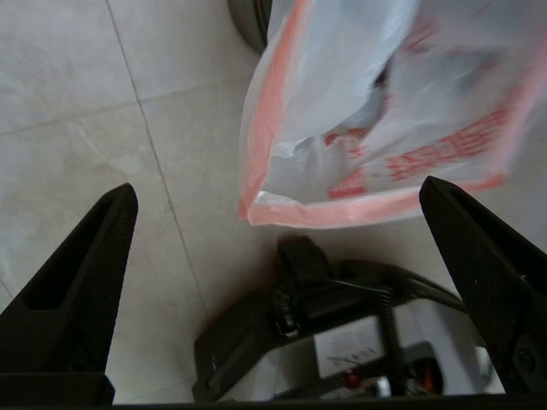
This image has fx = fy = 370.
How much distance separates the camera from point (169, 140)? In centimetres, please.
56.9cm
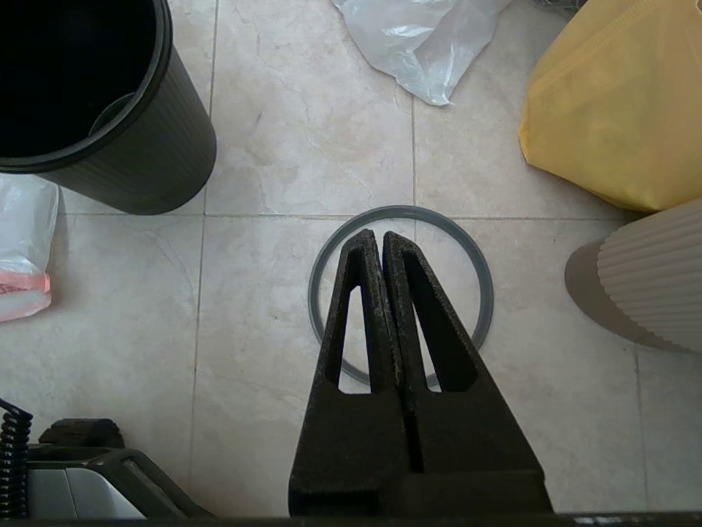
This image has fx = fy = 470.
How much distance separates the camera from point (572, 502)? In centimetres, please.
62.5cm
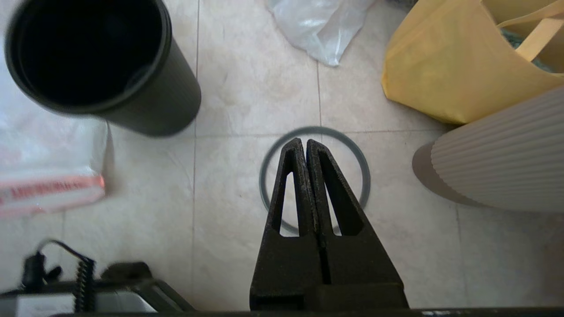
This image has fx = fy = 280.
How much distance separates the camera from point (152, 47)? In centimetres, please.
64.1cm
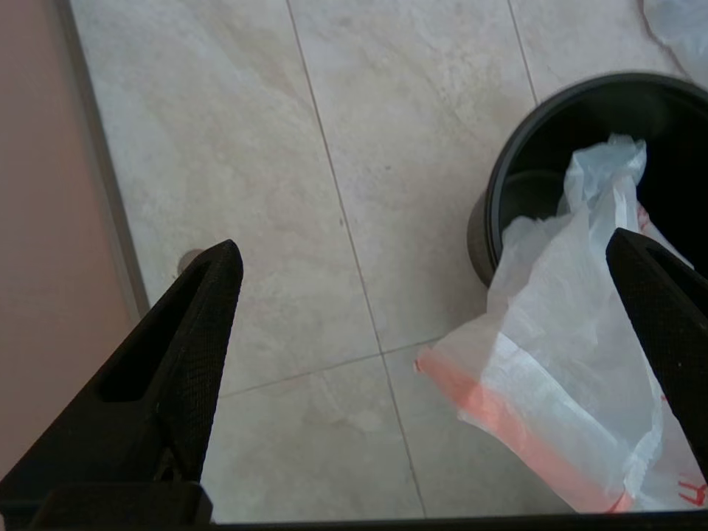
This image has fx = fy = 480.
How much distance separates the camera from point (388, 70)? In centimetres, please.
69.1cm
